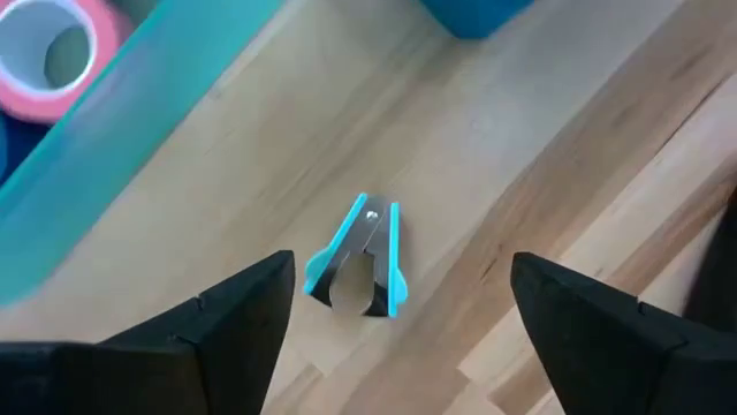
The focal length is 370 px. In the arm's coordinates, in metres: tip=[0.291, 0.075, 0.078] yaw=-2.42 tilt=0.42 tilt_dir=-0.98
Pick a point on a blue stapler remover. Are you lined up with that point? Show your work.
Blue stapler remover: at (372, 226)
Going straight down, the gripper lands at: (386, 262)
Offset right in the picture ≈ -0.006 m
Offset up in the picture ≈ 0.016 m
Picture right, in the arm's axes = (cos(yaw), sin(yaw)) = (cos(-2.42), sin(-2.42)) = (-0.751, -0.661)
Picture up, in the arm's axes = (-sin(yaw), cos(yaw)) = (0.661, -0.751)
Move = offset right * picture right + offset up * picture up = -0.006 * (-0.751, -0.661) + 0.016 * (0.661, -0.751) = (0.015, -0.008) m
Goal = tip + move = (0.291, 0.075) + (0.015, -0.008) = (0.306, 0.067) m
Distance to move = sqrt(0.015^2 + (-0.008)^2) = 0.017 m
Lined up (within 0.02 m)? 0.017 < 0.02, so yes
